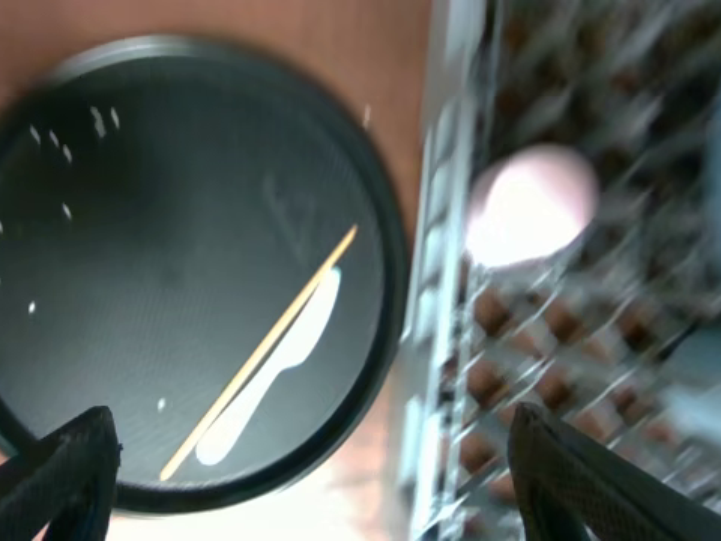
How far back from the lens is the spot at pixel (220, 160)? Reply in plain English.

Around 37.1 centimeters.

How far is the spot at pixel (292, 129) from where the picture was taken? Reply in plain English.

Depth: 37.4 centimeters.

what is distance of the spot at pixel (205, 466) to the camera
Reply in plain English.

It's about 36.6 centimeters away.

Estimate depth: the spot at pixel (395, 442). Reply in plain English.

I'd say 35.1 centimeters.

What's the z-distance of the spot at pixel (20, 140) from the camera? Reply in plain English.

Roughly 35.7 centimeters from the viewpoint.

